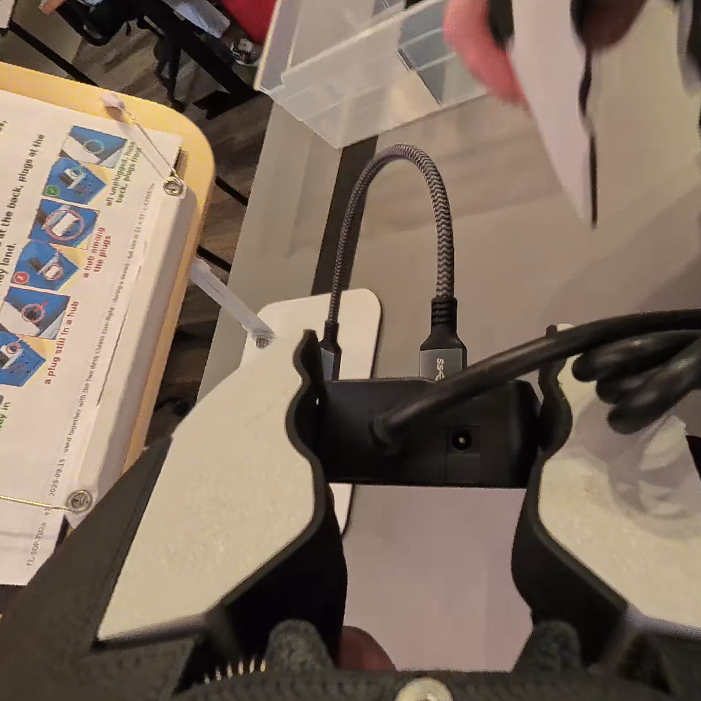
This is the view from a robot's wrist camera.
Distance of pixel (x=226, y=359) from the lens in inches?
About 21.5 inches.
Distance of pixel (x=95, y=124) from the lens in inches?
About 14.0 inches.
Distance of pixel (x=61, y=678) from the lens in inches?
About 2.3 inches.
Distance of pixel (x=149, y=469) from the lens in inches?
About 3.5 inches.
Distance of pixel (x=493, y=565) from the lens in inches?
About 11.6 inches.
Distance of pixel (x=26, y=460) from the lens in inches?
About 11.2 inches.
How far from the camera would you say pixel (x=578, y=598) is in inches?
About 2.4 inches.
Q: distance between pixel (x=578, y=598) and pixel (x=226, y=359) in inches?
About 20.1 inches.
